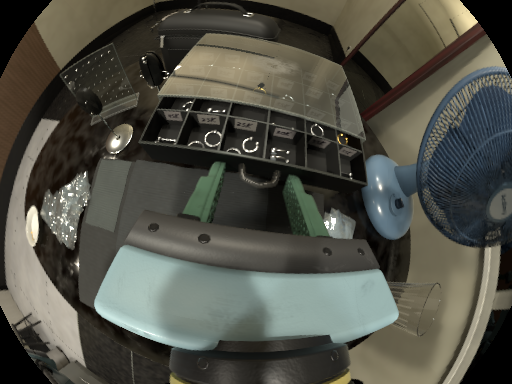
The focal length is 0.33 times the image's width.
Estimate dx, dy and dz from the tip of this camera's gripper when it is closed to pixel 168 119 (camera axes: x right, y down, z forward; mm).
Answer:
(-89, -61, -8)

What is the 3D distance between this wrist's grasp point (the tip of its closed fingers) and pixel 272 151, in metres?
0.031

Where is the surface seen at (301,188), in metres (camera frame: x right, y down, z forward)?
(0.037, -0.003, 0.133)

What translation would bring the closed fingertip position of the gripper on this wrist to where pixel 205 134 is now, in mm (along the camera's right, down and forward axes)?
(-50, -45, 5)

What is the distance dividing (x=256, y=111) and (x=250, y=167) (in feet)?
0.245

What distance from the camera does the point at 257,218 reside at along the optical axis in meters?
0.271

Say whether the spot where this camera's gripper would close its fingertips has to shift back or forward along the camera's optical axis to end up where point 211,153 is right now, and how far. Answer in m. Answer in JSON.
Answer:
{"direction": "back", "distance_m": 0.023}

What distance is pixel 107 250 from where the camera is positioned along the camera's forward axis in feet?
0.680

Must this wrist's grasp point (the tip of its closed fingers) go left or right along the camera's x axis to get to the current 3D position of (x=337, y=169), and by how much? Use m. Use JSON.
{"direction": "right", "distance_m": 0.079}

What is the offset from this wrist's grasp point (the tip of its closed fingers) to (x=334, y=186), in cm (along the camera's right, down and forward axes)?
(8.2, 0.7, 1.1)

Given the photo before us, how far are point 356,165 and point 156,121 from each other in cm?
21.8

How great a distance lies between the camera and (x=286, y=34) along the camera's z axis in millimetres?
1888

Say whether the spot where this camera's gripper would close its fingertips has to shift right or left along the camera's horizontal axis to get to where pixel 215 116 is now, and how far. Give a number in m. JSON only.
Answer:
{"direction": "left", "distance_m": 0.036}

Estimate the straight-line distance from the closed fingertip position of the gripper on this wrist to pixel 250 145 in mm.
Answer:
35

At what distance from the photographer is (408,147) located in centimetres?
60.5

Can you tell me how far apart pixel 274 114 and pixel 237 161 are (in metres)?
0.083

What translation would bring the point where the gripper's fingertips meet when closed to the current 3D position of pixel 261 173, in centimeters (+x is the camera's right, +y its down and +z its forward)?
(0.5, -0.5, 0.5)

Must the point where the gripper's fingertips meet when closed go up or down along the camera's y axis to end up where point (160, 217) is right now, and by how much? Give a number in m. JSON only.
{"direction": "down", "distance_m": 0.023}

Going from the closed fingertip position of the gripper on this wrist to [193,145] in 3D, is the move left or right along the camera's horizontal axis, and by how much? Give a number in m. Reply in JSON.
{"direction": "left", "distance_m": 0.060}

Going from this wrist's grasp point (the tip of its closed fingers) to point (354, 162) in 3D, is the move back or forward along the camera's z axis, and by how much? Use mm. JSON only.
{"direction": "forward", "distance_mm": 18}
